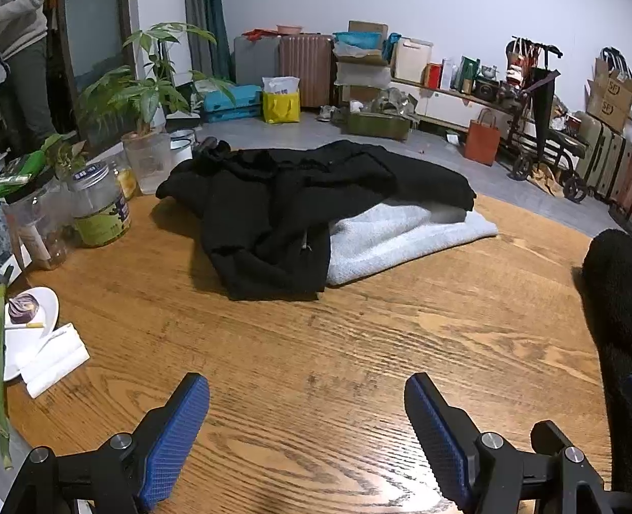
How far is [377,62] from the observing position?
6.452ft

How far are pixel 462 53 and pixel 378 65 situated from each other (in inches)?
32.82

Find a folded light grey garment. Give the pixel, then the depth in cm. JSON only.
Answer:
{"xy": [401, 236], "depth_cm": 45.9}

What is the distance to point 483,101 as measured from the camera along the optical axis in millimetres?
2034

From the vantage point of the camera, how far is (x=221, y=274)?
1.217 feet

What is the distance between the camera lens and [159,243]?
1.540ft

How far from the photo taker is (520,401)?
0.274m

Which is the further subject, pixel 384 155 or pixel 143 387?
pixel 384 155

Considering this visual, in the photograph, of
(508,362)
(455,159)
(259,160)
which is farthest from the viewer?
(455,159)

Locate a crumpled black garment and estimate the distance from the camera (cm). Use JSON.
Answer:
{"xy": [290, 200], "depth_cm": 38.5}

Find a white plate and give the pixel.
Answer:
(27, 332)

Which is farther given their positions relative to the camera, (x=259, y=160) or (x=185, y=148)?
(x=185, y=148)

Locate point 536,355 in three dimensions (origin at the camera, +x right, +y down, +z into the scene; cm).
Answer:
(29.3, 11.9, 32.1)

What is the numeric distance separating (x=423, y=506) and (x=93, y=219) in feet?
1.978

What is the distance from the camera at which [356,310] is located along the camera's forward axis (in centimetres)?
37.2

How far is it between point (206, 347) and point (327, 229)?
0.656 feet

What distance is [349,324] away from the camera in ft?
1.165

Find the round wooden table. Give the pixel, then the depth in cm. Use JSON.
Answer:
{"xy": [310, 353], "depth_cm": 32.5}

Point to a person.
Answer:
[16, 38]

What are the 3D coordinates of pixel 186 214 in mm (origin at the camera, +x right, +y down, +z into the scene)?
(-235, -81, 534)

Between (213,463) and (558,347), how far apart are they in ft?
1.492

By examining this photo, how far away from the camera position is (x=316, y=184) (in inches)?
15.31
